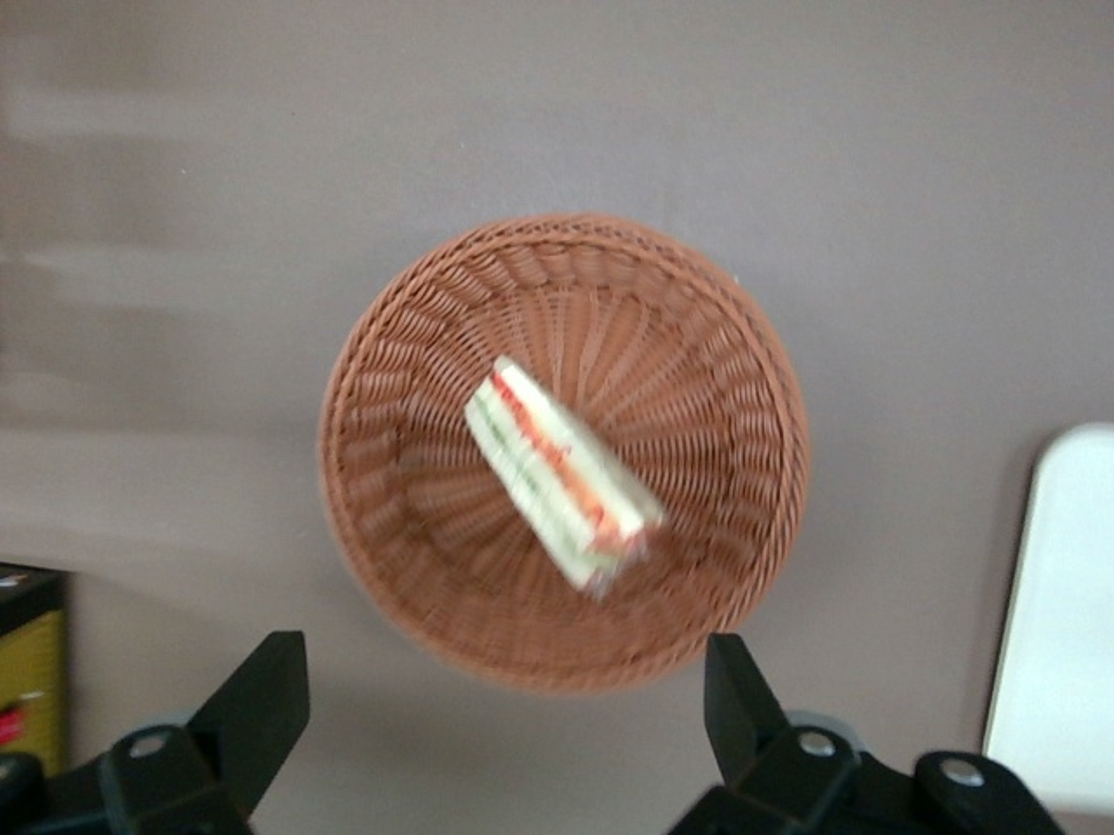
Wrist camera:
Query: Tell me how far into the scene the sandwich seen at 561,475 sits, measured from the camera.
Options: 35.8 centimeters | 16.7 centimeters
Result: 35.8 centimeters
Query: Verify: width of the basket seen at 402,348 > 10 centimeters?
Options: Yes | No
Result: Yes
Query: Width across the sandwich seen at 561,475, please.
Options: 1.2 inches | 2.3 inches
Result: 2.3 inches
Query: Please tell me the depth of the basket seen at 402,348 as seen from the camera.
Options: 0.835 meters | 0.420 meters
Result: 0.420 meters
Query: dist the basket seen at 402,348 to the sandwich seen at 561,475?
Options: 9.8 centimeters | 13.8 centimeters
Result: 13.8 centimeters
